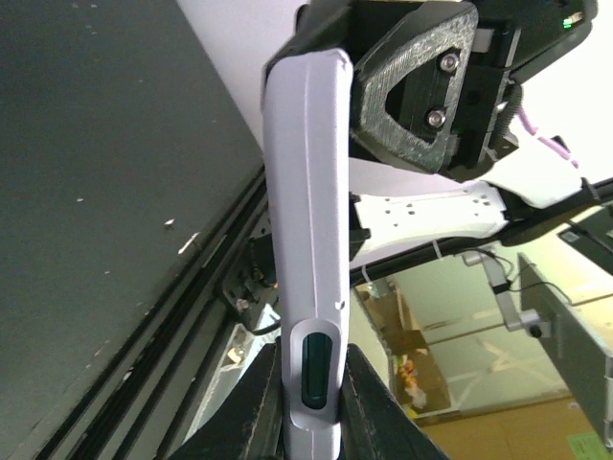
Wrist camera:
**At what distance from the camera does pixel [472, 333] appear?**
Approx. 300.5 centimetres.

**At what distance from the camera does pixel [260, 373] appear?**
Approx. 7.4 centimetres.

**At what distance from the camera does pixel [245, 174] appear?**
Approx. 57.9 centimetres.

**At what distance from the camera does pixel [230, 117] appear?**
Approx. 60.3 centimetres.

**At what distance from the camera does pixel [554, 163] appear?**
Approx. 38.0 centimetres.

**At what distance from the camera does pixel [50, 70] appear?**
Approx. 30.9 centimetres.

